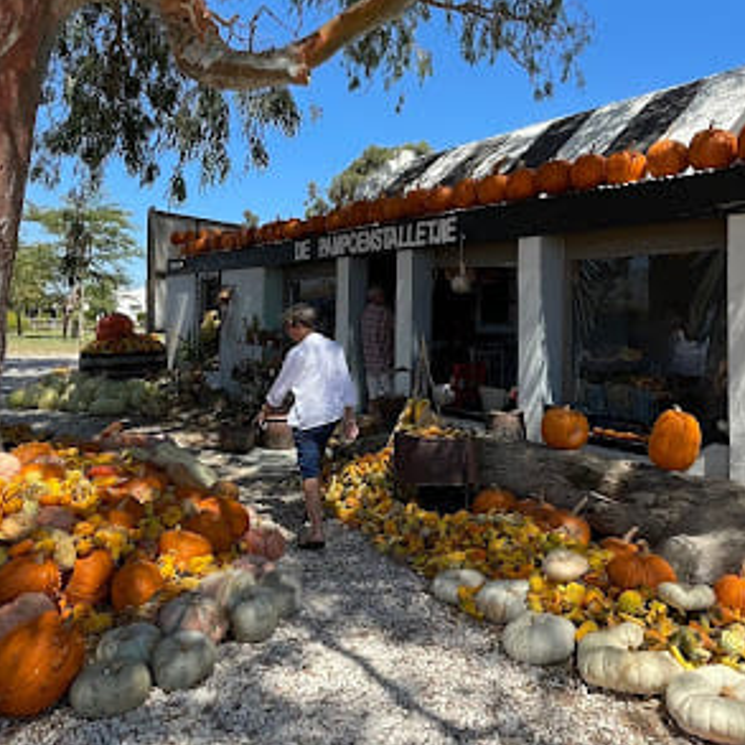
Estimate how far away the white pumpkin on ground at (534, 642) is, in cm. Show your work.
Edges: (500, 639), (575, 639)
Actual size: about 36.8 cm
Size in the image = 575 - 500 = 75 px
Focal length: about 710 px
Distance = focal length * actual size / size in the image = 710 * 36.8 / 75 = 348.4 cm
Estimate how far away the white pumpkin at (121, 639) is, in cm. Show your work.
Edges: (97, 641), (157, 642)
Actual size: about 27.1 cm
Size in the image = sqrt((157 - 97)^2 + (642 - 641)^2) = 60 px
Distance = focal length * actual size / size in the image = 710 * 27.1 / 60 = 320.7 cm
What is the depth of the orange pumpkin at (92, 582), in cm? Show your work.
Edges: (100, 548), (81, 607)
Actual size: about 31.5 cm
Size in the image = sqrt((100 - 81)^2 + (607 - 548)^2) = 62 px
Distance = focal length * actual size / size in the image = 710 * 31.5 / 62 = 360.7 cm
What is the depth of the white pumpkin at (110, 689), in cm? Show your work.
Edges: (70, 690), (151, 690)
Actual size: about 33.5 cm
Size in the image = 151 - 70 = 81 px
Distance = focal length * actual size / size in the image = 710 * 33.5 / 81 = 293.6 cm
